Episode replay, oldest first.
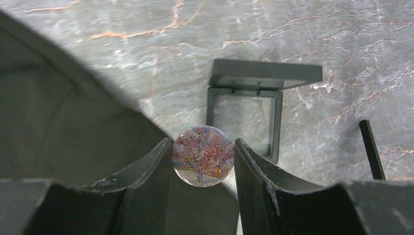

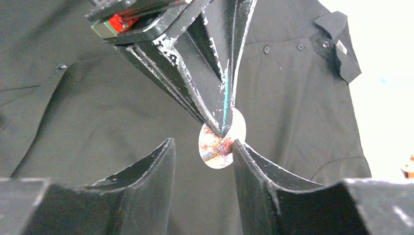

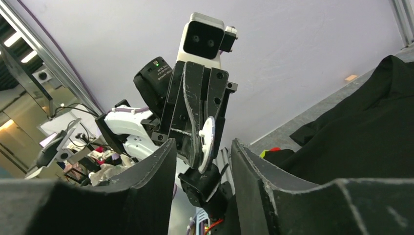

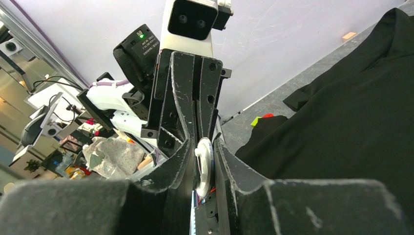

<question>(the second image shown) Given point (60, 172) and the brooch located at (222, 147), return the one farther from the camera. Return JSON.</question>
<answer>{"result": "point (60, 172)"}</answer>
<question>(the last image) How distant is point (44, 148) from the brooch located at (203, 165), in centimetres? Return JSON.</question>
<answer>{"result_cm": 633.9}</answer>
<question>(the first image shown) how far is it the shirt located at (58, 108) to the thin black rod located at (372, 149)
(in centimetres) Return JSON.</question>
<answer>{"result_cm": 29.0}</answer>
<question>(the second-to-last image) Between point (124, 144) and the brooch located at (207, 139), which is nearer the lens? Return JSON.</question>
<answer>{"result": "brooch located at (207, 139)"}</answer>
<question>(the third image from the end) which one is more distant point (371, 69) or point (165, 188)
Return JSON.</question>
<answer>{"result": "point (371, 69)"}</answer>
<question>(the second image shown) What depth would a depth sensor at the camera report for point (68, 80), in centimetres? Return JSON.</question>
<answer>{"result_cm": 22.5}</answer>
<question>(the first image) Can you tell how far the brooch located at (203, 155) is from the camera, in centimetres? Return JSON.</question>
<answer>{"result_cm": 14.2}</answer>
